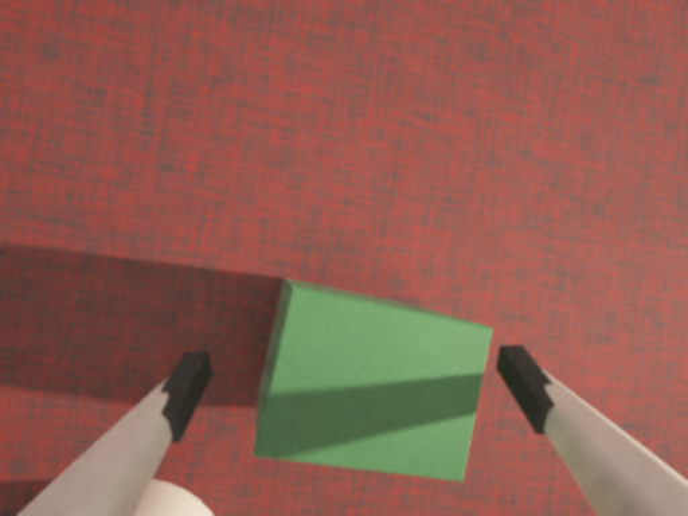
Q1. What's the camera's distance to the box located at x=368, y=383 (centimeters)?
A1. 12 cm

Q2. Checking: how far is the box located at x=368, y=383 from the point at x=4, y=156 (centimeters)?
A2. 17 cm

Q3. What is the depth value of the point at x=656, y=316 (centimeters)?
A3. 21 cm

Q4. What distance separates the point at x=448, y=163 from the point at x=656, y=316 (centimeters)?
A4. 15 cm

